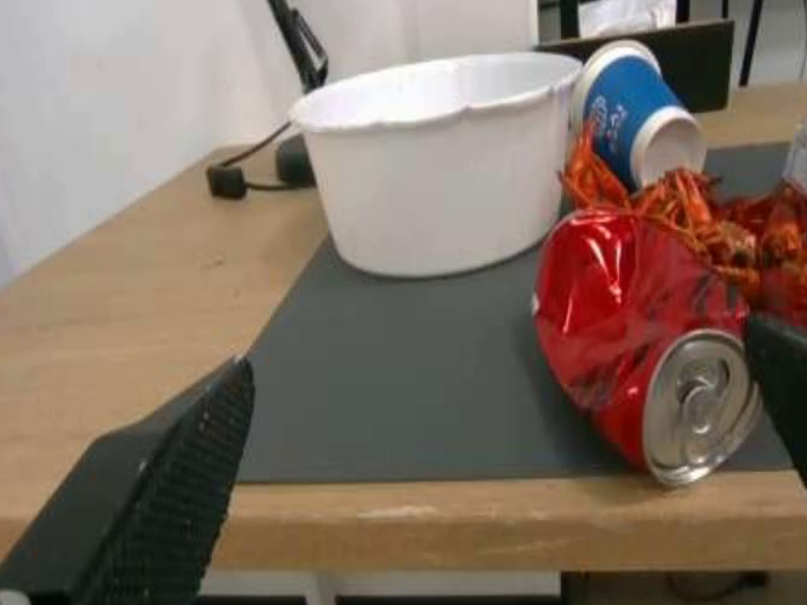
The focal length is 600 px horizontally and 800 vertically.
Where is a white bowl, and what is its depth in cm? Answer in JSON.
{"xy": [439, 155], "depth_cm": 37.5}
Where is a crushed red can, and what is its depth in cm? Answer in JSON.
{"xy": [685, 414], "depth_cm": 22.3}
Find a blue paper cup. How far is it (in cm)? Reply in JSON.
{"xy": [648, 137], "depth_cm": 45.1}
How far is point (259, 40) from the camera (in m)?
0.845
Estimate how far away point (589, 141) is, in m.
0.475
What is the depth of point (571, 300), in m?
0.302
